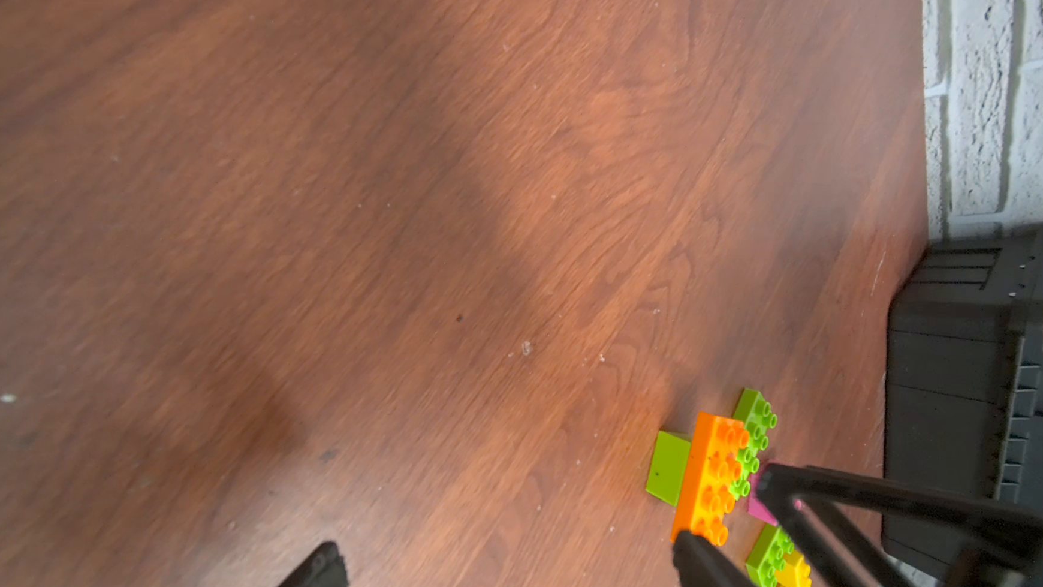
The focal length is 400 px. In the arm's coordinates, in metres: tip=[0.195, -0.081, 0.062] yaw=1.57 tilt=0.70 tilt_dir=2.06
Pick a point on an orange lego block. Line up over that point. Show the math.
Orange lego block: at (722, 438)
Spot straight below the gripper: (420, 457)
Gap right in the image ≈ 0.143 m
Gap up in the image ≈ -0.020 m (as if seen from straight overhead; perspective puts the point's pixel above the landing spot)
Image right, in the arm's axes = (cos(yaw), sin(yaw)) = (cos(1.57), sin(1.57)) = (0.001, 1.000)
Image up, in the arm's axes = (-sin(yaw), cos(yaw)) = (-1.000, 0.001)
Move = gap right × image right + gap up × image up = 0.143 × (0.001, 1.000) + (-0.020) × (-1.000, 0.001) = (0.020, 0.143) m
Target = tip + move = (0.195, -0.081) + (0.020, 0.143) = (0.215, 0.062) m
Length of the move = √(0.020² + 0.143²) = 0.144 m
Lined up to begin with (within 0.02 m)? 0.144 ≥ 0.02, so no
